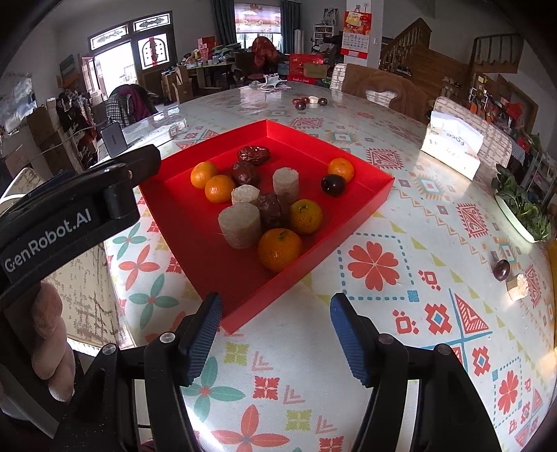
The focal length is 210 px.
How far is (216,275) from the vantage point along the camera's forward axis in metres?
0.176

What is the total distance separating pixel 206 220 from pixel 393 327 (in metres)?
0.205

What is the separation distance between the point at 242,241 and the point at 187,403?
141 mm

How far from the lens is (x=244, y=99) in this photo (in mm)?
554

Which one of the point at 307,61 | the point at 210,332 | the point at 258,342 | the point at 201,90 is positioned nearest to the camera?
the point at 210,332

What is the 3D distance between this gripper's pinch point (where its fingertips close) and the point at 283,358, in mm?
49

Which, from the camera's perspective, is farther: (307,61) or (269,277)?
(307,61)

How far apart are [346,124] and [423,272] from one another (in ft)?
1.224

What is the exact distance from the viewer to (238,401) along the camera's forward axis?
0.376ft

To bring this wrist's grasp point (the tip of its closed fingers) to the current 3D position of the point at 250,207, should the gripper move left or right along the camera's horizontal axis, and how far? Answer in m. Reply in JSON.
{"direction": "left", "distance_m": 0.022}

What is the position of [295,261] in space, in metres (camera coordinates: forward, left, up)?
(0.146, -0.014, -0.015)

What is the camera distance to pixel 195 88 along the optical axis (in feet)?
10.918

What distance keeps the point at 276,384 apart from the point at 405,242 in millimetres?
186

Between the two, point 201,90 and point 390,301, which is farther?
point 201,90

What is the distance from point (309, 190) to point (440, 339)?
8.43 inches

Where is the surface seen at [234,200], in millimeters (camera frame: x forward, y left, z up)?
(214, 41, 41)

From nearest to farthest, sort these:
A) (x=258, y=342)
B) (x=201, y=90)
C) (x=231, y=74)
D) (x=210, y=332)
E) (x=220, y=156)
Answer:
(x=210, y=332) → (x=258, y=342) → (x=220, y=156) → (x=231, y=74) → (x=201, y=90)

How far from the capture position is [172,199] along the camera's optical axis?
0.789ft

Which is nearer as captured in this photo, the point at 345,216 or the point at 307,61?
the point at 345,216

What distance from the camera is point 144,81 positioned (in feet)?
10.074

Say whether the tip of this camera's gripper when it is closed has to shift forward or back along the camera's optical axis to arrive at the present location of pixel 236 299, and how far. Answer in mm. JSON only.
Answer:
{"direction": "forward", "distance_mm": 34}

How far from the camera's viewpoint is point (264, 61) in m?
2.551

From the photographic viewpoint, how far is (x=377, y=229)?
21.0cm

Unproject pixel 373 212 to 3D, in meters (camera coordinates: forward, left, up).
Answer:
(0.219, -0.109, 0.031)

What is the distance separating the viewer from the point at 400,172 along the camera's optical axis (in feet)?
0.938

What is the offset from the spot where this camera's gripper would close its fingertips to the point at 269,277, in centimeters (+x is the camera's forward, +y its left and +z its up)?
(4.5, 0.5, 0.5)

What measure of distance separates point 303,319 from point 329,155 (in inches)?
8.47
